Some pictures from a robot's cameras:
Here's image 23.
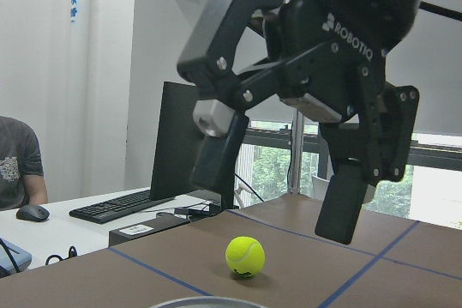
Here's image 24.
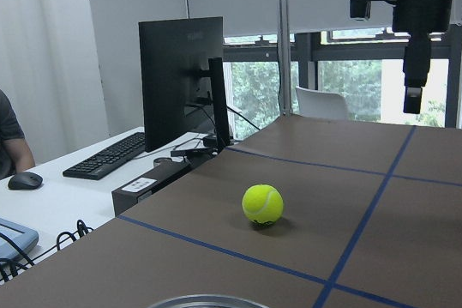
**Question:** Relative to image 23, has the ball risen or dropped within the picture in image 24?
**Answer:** risen

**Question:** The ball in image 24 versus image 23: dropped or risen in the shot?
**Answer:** risen

